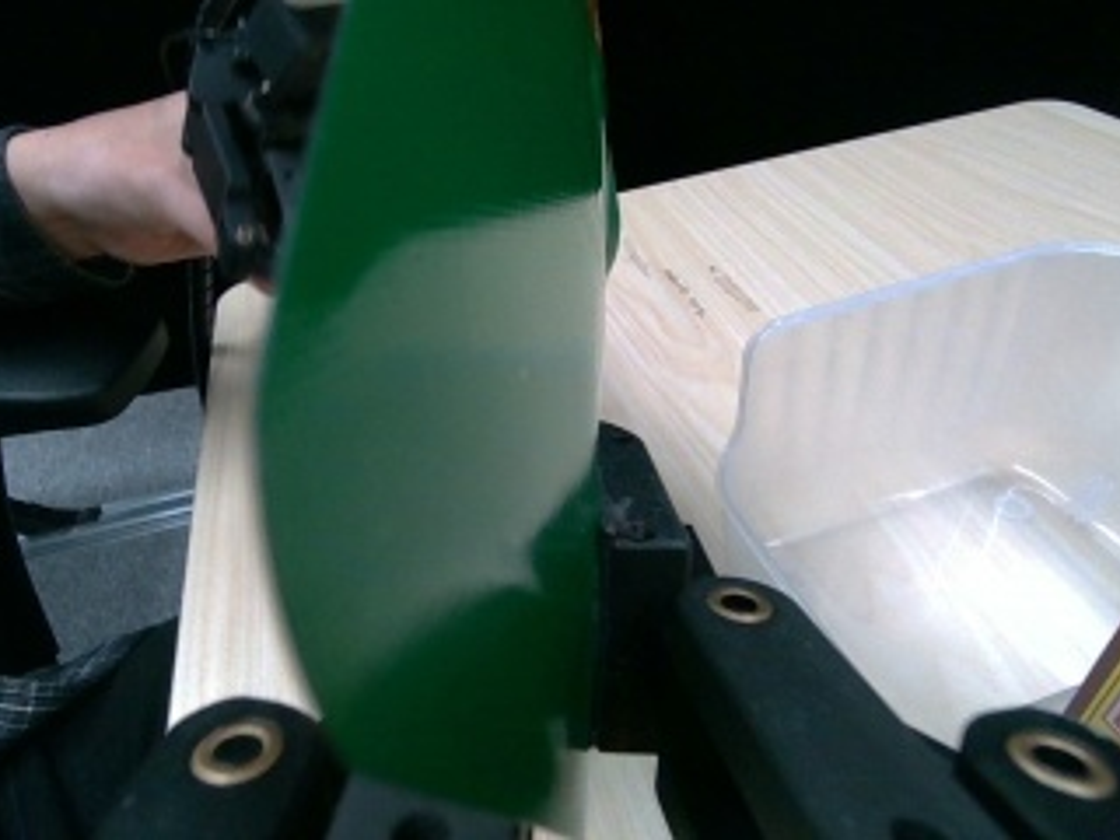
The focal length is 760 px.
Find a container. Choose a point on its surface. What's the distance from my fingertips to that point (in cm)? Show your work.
Where the fingertips would meet: pixel (549, 464), depth ~ 11.2 cm
Container: pixel (978, 460), depth ~ 28.4 cm
Ahead = object depth - fingertip depth = 28.4 - 11.2 = 17.2 cm
Right of the fingertips ~ 17.5 cm
Down from the fingertips ~ 0.9 cm
Straight-line distance = sqrt(ahead**2 + right**2 + down**2) = sqrt(17.2**2 + 17.5**2 + 0.9**2) = 24.6 cm
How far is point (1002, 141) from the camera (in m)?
0.498
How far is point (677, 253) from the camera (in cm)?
44.6
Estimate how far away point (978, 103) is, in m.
1.041
